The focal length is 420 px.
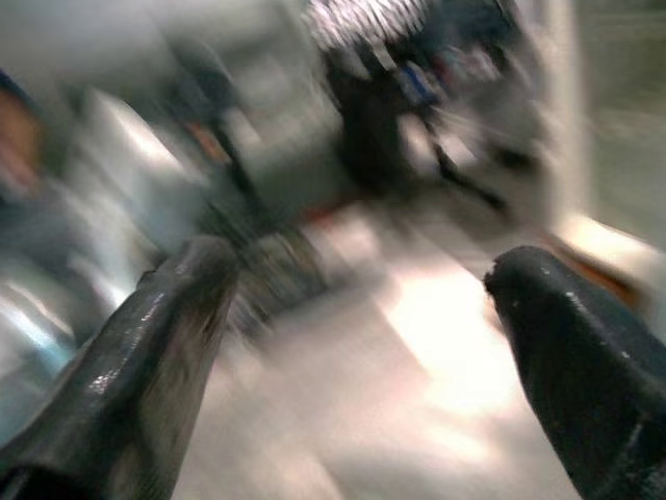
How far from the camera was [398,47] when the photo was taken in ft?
3.57

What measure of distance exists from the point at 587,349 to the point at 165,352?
67mm

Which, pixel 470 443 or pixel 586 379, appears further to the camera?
pixel 470 443

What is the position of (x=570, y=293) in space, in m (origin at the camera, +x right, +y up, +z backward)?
(0.042, -0.008, -0.073)

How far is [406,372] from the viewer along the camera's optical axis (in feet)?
3.12

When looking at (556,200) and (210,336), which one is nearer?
(210,336)

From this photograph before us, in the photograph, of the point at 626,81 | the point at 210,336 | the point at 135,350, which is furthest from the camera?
the point at 626,81

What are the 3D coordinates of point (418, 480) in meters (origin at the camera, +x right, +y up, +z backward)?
(0.162, -0.437, -0.781)

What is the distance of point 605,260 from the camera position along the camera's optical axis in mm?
777

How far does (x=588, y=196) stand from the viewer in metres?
0.81

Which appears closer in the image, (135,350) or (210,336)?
(135,350)

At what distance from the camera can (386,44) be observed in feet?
3.59

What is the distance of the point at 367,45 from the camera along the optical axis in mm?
1103

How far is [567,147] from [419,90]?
432 millimetres

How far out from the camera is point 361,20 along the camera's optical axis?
1.10m

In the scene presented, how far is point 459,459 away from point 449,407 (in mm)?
99

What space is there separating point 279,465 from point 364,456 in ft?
0.61

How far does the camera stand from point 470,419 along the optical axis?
2.706ft

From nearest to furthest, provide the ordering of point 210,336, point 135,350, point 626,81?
point 135,350 → point 210,336 → point 626,81

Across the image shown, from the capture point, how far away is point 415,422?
85.6cm

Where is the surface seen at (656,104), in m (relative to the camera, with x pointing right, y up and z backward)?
(0.573, 0.248, -0.741)
